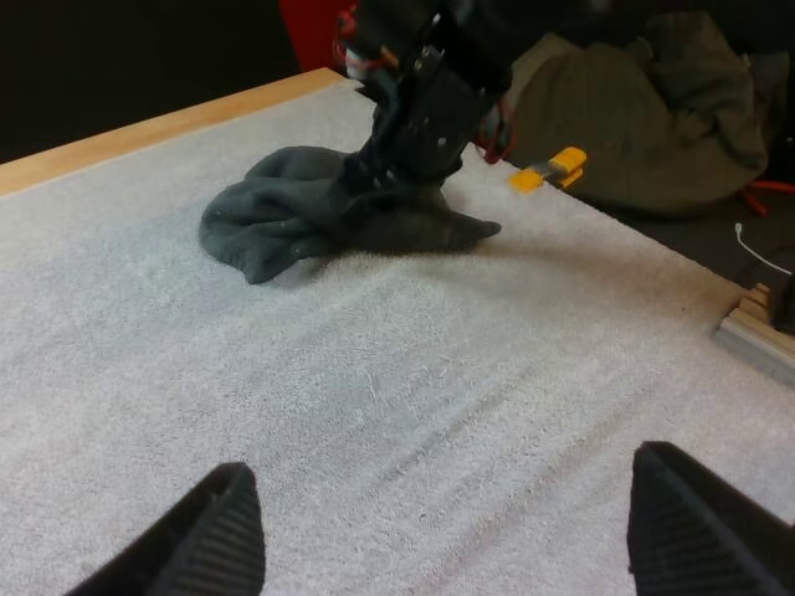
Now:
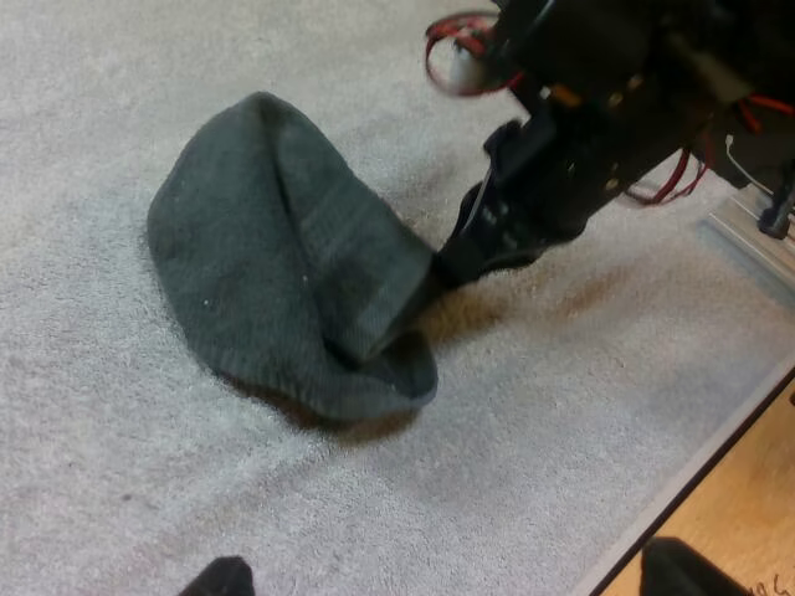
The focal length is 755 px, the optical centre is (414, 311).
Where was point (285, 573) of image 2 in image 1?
out of view
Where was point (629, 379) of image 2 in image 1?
hidden
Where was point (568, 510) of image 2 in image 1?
out of view
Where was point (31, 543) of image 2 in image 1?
out of view
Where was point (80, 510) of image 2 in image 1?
out of view
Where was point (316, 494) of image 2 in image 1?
out of view
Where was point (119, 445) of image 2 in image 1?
out of view
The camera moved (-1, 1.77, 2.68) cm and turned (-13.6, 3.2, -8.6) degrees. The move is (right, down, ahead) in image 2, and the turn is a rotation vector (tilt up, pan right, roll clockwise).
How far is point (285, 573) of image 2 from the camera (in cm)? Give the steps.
Same point in image 1: out of view, so can't triangulate
Depth: about 36.3 cm
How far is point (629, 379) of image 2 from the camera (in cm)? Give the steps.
Same point in image 1: hidden, so can't triangulate
Depth: about 50.0 cm
